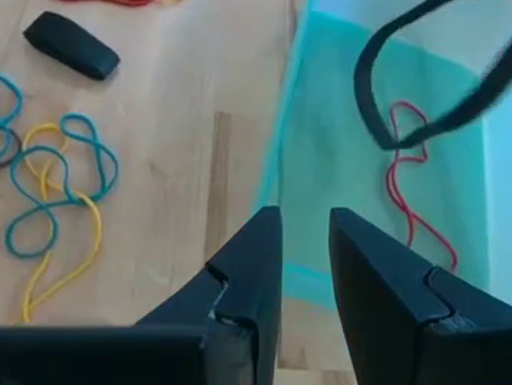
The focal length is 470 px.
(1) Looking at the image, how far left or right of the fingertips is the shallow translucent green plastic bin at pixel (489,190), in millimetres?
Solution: Right by 151 millimetres.
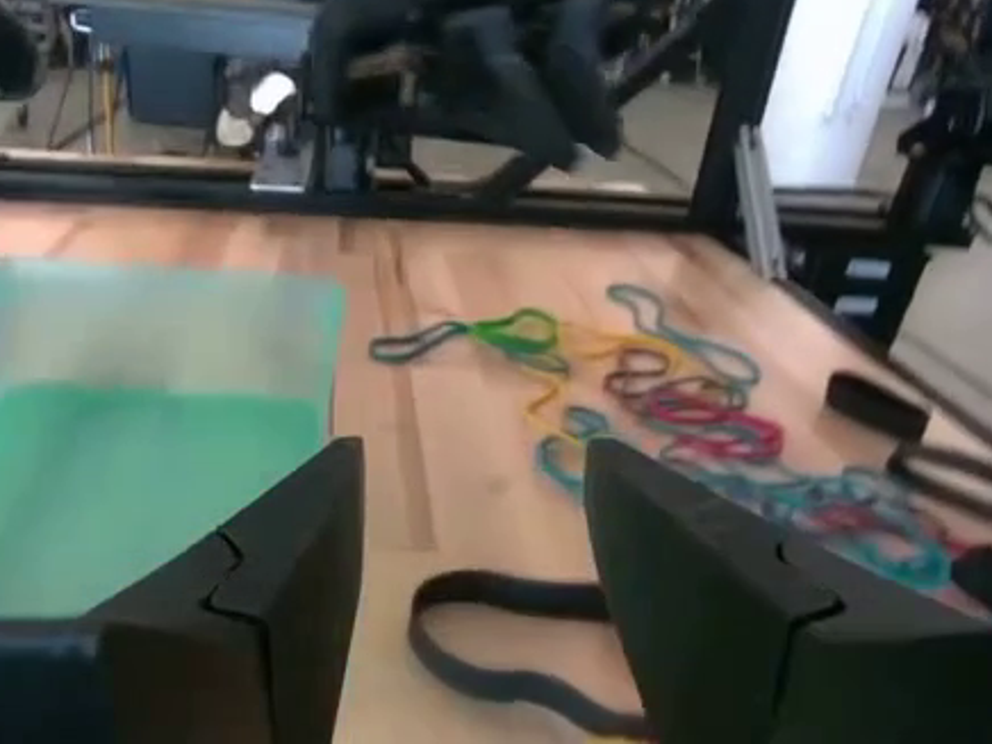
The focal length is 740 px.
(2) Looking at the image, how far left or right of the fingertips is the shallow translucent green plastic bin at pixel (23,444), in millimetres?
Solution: Left by 190 millimetres.
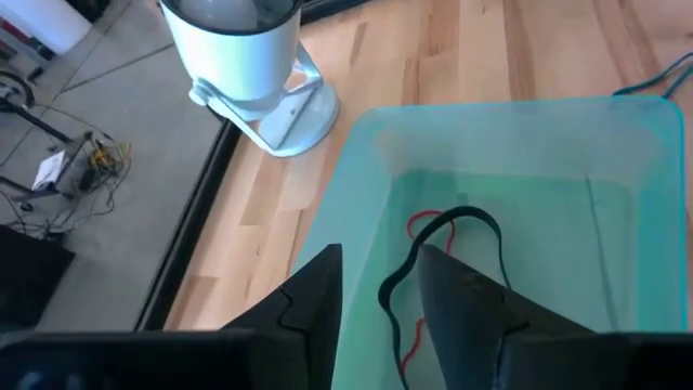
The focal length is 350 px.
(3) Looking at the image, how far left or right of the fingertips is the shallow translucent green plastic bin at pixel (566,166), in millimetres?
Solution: Right by 134 millimetres.
